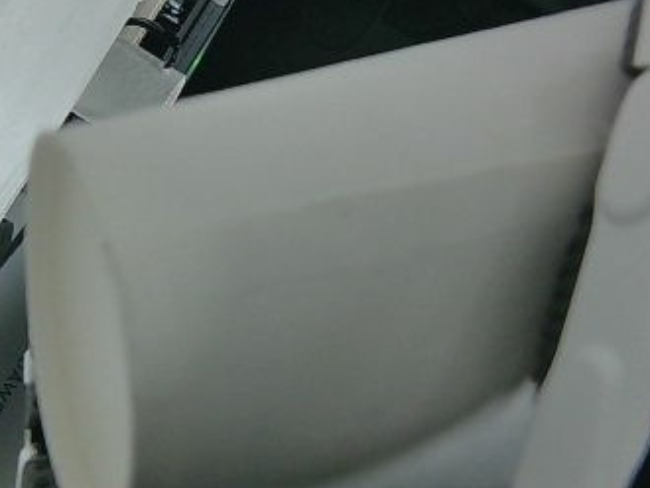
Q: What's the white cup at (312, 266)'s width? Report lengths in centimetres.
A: 5.0 centimetres
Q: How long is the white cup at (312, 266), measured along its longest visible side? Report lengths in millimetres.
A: 70 millimetres
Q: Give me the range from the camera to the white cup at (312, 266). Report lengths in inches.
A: 4.1 inches
